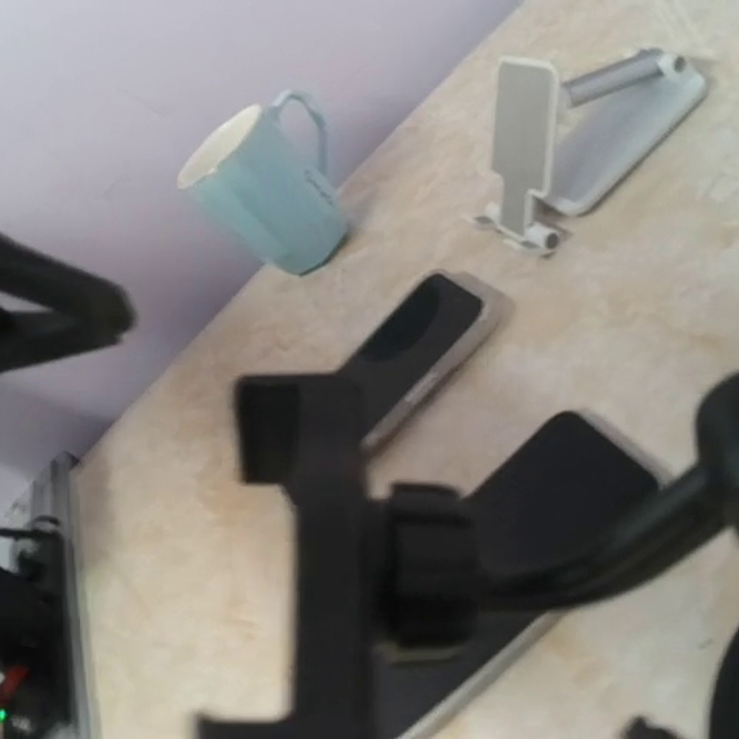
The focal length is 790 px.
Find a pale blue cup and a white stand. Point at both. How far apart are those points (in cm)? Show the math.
Pale blue cup: at (250, 180), depth ≈ 51.7 cm
White stand: at (650, 91), depth ≈ 40.0 cm
Difference across the image ≈ 23.0 cm
Depth difference = 51.7 − 40.0 = 11.7 cm
Total distance = √(difference across the image² + depth difference²) = √(23.0² + 11.7²) = 25.8 cm
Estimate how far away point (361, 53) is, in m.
0.660
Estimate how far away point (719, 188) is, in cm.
33.8
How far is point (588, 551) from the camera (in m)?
0.114
